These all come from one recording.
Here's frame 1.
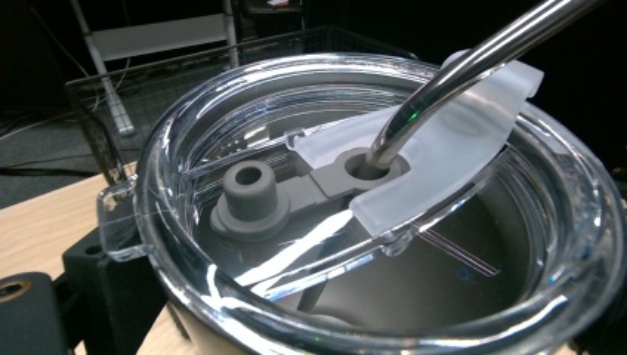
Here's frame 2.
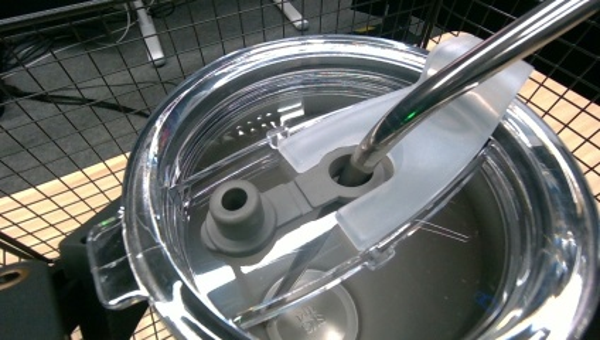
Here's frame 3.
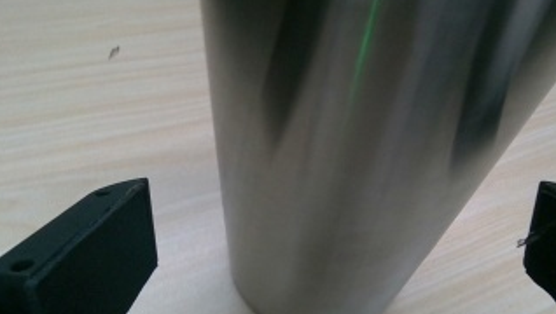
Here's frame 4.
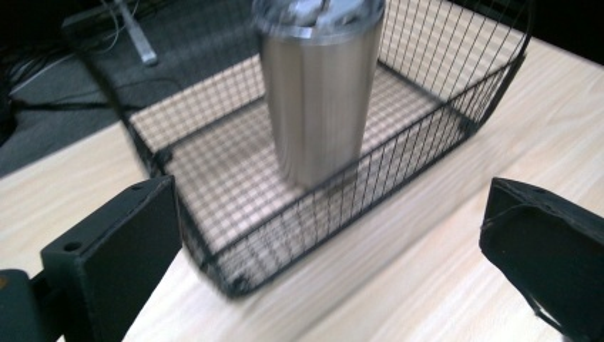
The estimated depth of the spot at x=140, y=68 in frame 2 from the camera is 1.45m.
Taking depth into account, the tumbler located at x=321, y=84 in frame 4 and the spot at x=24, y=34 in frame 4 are 1.99m apart.
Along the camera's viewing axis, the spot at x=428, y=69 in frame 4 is 0.42m out.
